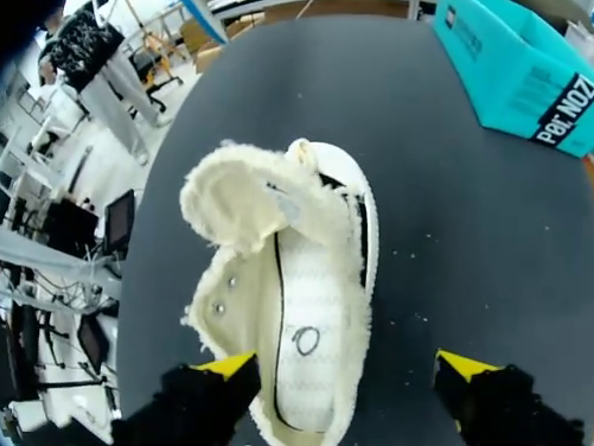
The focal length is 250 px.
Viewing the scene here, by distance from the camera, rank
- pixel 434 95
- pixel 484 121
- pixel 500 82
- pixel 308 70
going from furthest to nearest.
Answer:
pixel 308 70 > pixel 434 95 > pixel 484 121 > pixel 500 82

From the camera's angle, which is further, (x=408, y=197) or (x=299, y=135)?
(x=299, y=135)

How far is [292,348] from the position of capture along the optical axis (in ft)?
0.616

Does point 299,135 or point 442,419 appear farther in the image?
point 299,135

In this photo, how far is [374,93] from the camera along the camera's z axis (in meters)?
0.294

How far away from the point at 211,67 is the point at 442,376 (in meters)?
0.582

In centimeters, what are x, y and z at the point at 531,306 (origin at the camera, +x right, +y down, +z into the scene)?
(23.0, 7.5, 15.3)

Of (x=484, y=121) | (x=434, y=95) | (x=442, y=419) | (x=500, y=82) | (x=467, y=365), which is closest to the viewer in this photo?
(x=467, y=365)

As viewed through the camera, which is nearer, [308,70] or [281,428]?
[281,428]

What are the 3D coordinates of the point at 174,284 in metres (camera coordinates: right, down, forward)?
(-0.139, 0.061, 0.249)

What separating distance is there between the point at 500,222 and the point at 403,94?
8.21 inches

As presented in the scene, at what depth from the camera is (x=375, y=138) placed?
261mm

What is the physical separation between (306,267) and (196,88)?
0.412 meters

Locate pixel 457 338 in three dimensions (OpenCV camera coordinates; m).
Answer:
(0.137, 0.098, 0.165)

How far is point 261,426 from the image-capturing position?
136mm

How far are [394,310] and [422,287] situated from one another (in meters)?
0.033

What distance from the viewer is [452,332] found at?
0.168m

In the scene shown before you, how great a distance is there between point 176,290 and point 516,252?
0.365 meters

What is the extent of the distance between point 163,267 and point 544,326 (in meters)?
0.430

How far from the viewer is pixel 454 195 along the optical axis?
0.216 metres

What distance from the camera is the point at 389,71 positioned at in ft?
1.019

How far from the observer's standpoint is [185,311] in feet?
0.767

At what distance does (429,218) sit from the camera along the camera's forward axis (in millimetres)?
213
